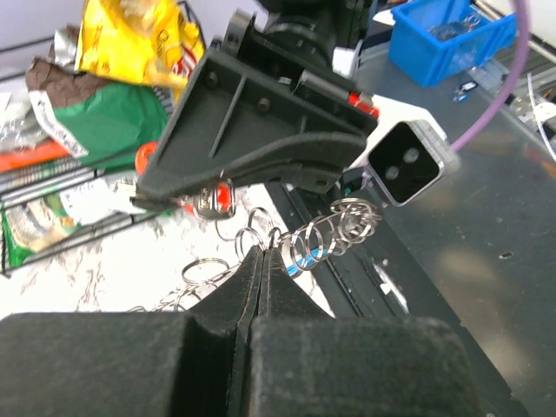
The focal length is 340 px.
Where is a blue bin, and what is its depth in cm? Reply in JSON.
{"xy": [429, 60], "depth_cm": 68.5}
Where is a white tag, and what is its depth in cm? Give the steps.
Position in the image: (39, 99)
Endpoints: (30, 91), (77, 157)
Apparent size = sqrt((77 - 30)^2 + (157 - 91)^2) = 81 px
Actual size: about 9.6 cm
Distance = focal length * actual size / apparent size = 340 * 9.6 / 81 = 40.3 cm
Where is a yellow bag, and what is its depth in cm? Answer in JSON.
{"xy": [134, 41], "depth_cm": 39.4}
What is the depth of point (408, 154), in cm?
20.6
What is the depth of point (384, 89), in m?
0.74
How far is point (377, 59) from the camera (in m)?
0.80
